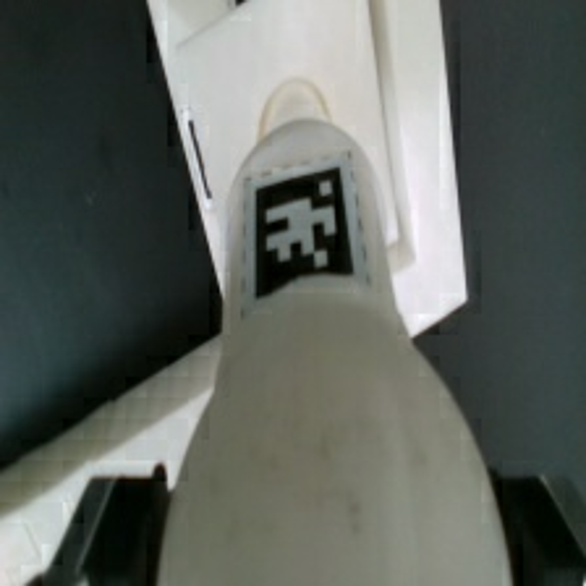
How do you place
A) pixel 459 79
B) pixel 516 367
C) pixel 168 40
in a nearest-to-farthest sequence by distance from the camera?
1. pixel 168 40
2. pixel 459 79
3. pixel 516 367

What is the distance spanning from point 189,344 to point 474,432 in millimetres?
161

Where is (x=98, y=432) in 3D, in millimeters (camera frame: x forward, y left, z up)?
(196, 94, -39)

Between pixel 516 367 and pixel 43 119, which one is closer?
pixel 43 119

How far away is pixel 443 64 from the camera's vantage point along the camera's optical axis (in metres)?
0.16

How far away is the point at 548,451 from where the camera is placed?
0.803ft

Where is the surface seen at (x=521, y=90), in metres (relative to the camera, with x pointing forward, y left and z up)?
(0.198, -0.107, 0.053)

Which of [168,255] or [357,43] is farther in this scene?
[168,255]

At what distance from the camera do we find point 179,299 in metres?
0.20

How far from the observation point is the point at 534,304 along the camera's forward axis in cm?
22.3

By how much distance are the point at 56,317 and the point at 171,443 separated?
68mm

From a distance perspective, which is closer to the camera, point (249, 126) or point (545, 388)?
point (249, 126)

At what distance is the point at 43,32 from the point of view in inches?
6.77

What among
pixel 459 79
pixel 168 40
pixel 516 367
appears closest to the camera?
pixel 168 40

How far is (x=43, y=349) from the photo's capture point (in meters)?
0.20

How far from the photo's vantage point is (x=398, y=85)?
0.532ft

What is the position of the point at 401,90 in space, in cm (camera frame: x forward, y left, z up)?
(16.3, -4.1, 4.4)

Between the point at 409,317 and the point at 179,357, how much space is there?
0.372 feet

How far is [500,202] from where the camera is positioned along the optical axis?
8.21 inches

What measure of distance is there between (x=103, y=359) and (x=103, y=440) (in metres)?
0.03

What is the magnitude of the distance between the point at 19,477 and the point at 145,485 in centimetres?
15.4

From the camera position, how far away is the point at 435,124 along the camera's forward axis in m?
0.17

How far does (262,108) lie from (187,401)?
79mm
